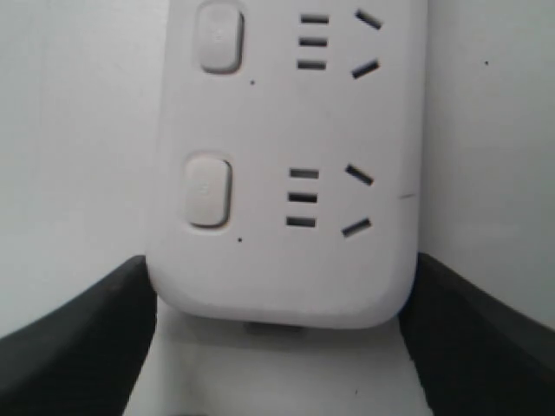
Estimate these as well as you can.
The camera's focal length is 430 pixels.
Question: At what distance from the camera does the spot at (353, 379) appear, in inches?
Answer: 5.2 inches

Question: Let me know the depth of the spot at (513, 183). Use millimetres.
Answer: 137 millimetres

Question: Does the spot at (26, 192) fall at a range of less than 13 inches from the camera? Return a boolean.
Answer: true

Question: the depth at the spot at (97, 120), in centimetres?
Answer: 14.6 centimetres

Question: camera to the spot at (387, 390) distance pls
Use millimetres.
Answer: 132 millimetres

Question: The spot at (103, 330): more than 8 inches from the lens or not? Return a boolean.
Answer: false

